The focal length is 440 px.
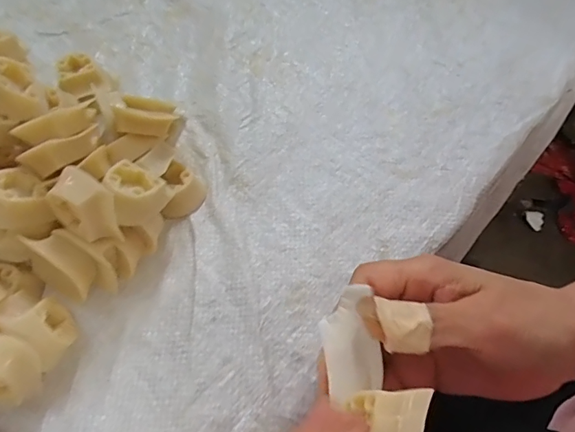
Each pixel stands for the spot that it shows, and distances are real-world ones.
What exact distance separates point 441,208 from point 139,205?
21.0 centimetres

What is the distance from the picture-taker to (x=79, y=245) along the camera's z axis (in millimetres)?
248

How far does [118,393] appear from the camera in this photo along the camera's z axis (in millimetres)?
250

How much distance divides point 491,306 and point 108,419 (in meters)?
0.21

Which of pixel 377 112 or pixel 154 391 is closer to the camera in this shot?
pixel 154 391

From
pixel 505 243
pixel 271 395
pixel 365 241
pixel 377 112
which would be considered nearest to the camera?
pixel 271 395

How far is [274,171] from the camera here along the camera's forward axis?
13.19 inches

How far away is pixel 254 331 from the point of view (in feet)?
0.88

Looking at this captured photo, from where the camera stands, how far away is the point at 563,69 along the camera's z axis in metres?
0.40

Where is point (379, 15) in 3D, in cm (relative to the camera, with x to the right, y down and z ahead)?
(9.2, -20.1, 43.6)

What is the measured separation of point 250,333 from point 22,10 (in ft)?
1.28

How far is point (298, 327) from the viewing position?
0.27 metres

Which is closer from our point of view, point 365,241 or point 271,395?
point 271,395

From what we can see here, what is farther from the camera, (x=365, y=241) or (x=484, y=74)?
(x=484, y=74)

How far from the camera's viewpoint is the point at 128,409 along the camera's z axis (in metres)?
0.25

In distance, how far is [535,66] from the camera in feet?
1.32

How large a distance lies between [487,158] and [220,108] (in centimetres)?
21.7

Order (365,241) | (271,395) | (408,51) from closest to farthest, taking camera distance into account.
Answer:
(271,395) → (365,241) → (408,51)

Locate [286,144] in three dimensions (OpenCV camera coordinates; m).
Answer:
(-0.001, -0.058, 0.349)

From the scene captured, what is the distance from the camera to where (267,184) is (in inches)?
12.94

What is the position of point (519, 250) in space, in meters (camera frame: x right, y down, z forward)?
(0.589, 0.088, 1.104)

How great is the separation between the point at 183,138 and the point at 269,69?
0.341 feet

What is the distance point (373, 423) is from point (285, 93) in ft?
0.94
